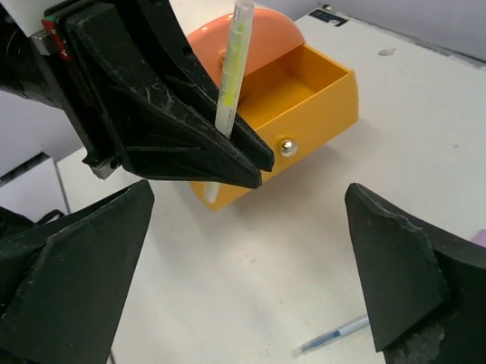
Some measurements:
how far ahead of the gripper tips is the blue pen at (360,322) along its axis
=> approximately 1.7 centimeters
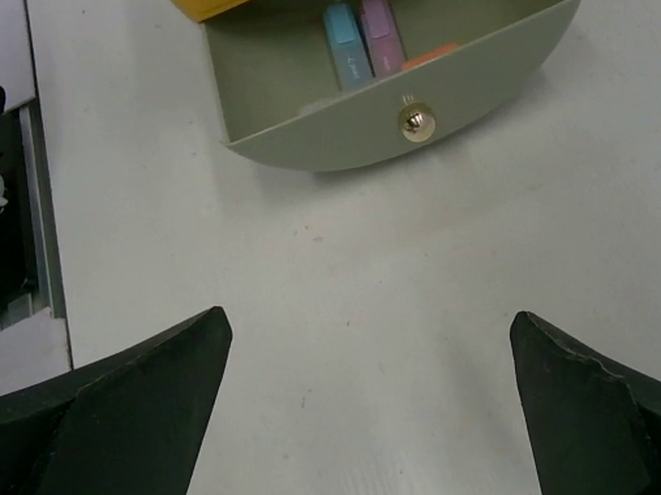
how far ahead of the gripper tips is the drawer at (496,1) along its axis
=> approximately 27.4 centimeters
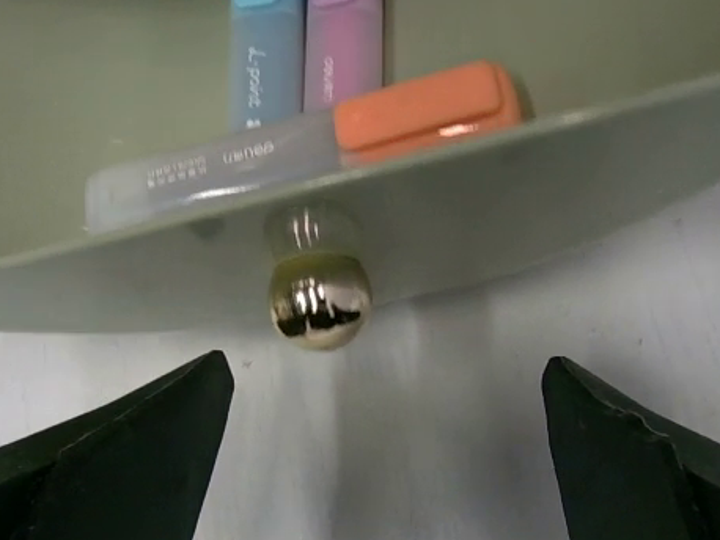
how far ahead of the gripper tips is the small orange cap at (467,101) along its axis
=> approximately 4.7 centimeters
